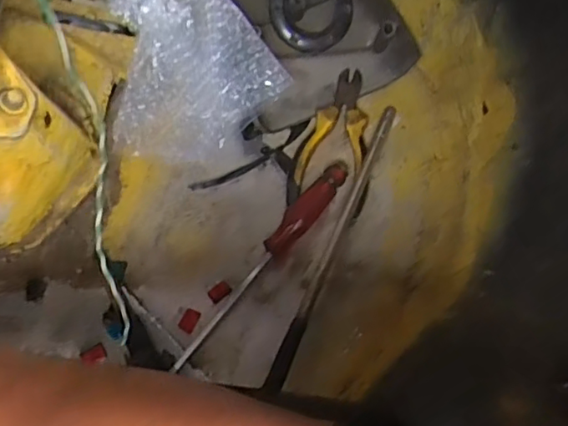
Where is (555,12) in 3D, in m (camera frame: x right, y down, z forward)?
(0.203, -0.150, 0.447)

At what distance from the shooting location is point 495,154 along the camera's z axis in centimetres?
47.7

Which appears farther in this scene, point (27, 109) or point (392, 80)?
point (392, 80)

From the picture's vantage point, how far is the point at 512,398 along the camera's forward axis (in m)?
0.341

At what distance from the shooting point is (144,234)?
0.535m

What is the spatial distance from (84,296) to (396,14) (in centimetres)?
38.8

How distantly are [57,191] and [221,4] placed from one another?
0.221 m

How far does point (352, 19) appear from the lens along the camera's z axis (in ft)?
1.954

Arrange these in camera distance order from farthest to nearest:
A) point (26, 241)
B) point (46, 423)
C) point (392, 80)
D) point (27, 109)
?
point (392, 80) > point (26, 241) > point (27, 109) > point (46, 423)

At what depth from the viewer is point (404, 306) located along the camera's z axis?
480 mm

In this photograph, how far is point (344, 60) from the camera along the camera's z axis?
0.594 metres

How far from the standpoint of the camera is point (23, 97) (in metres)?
0.467

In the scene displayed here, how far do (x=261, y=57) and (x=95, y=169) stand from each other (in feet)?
0.591

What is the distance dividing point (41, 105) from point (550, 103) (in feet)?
1.313

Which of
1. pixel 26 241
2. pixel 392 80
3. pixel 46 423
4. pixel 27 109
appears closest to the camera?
pixel 46 423

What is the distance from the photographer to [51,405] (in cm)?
28.2

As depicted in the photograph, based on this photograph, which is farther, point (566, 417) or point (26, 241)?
point (26, 241)

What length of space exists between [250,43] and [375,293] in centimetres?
24.1

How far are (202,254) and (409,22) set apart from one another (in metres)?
0.303

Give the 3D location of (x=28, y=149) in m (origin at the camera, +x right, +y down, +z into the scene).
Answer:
(-0.206, -0.052, 0.487)

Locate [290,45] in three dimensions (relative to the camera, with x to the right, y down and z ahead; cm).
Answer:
(0.6, -16.4, 58.7)

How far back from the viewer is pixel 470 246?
461 mm

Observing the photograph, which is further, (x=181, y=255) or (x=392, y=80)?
(x=392, y=80)
